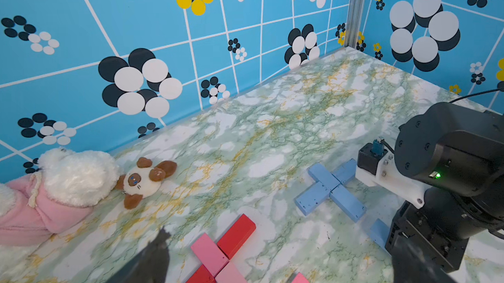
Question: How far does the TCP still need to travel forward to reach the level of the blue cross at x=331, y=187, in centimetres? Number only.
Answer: 27.0

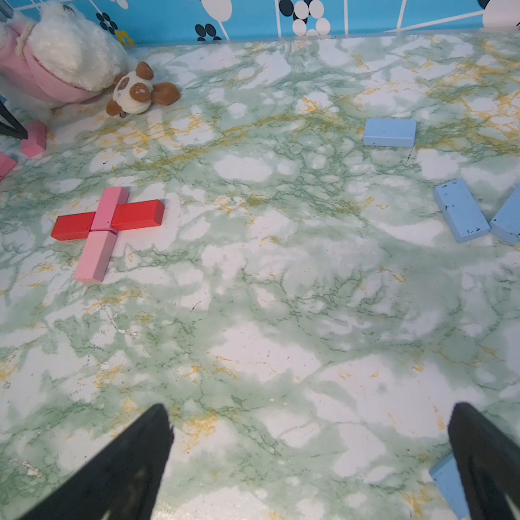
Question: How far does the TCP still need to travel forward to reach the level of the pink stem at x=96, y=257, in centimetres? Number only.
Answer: 24.9

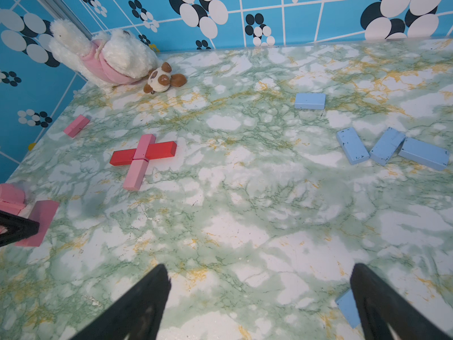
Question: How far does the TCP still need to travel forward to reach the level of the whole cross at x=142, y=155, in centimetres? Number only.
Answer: 31.1

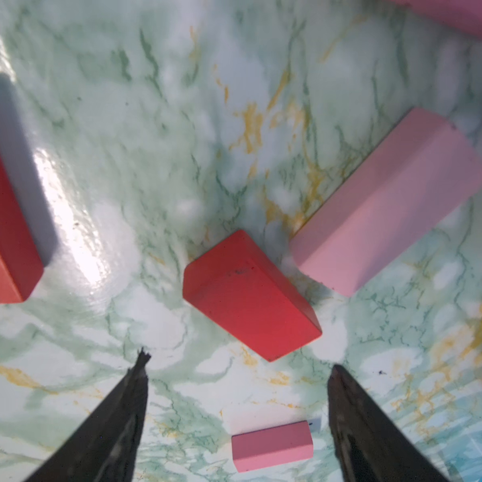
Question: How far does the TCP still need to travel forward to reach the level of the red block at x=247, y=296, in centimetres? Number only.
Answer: 1.7

